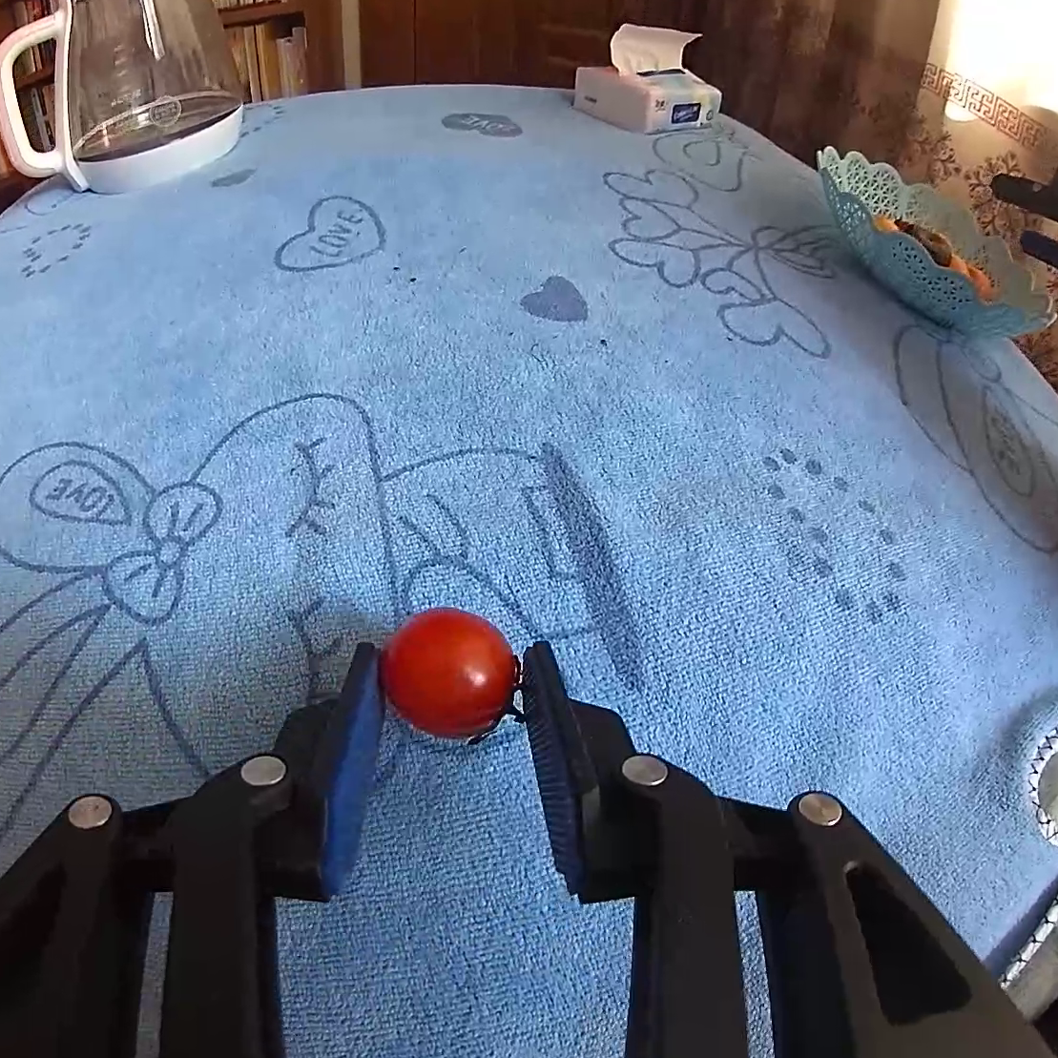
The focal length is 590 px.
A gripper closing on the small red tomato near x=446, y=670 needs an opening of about 27mm.
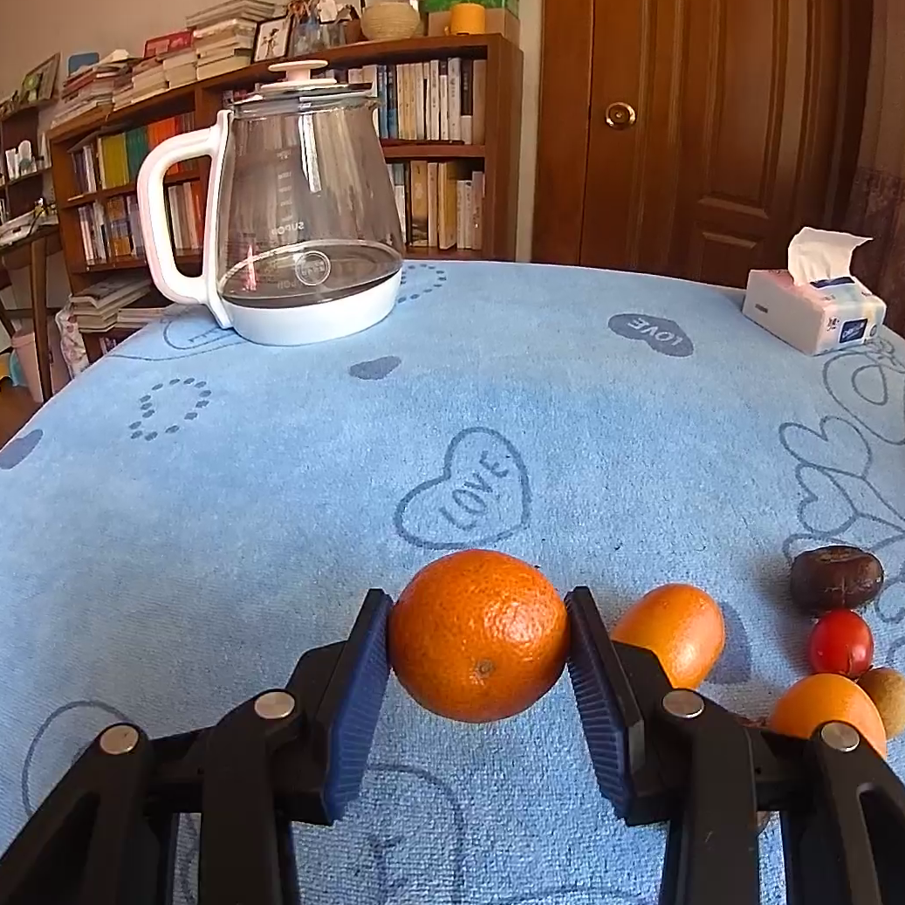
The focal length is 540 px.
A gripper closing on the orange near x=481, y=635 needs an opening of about 37mm.
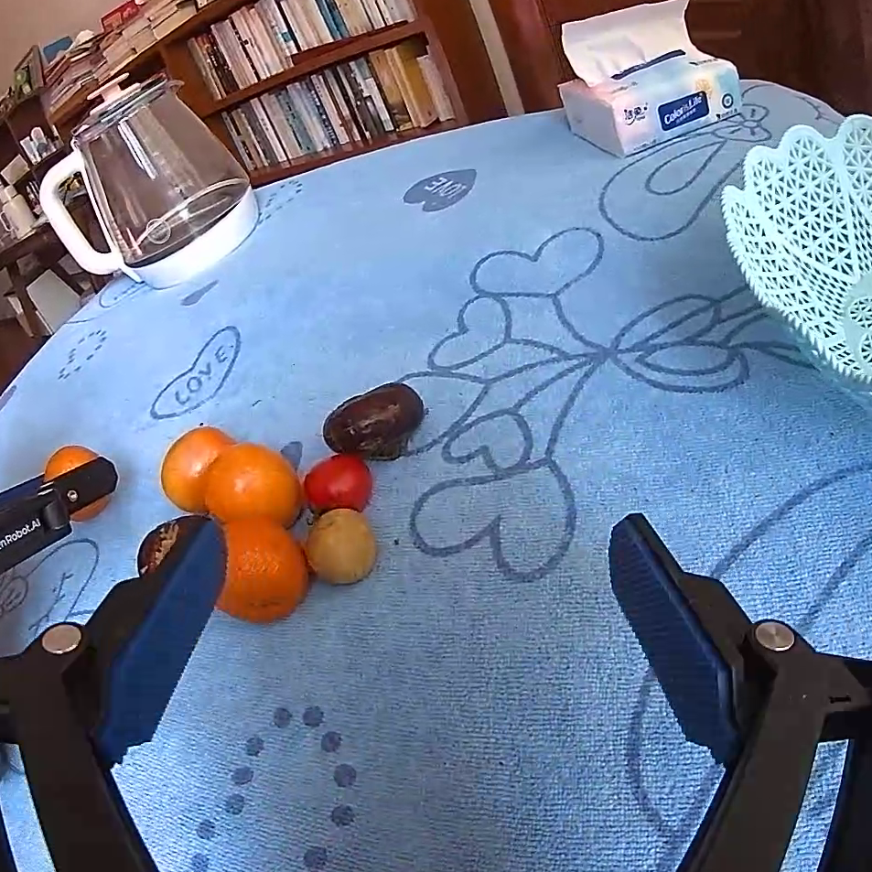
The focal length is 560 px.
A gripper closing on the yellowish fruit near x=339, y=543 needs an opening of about 25mm.
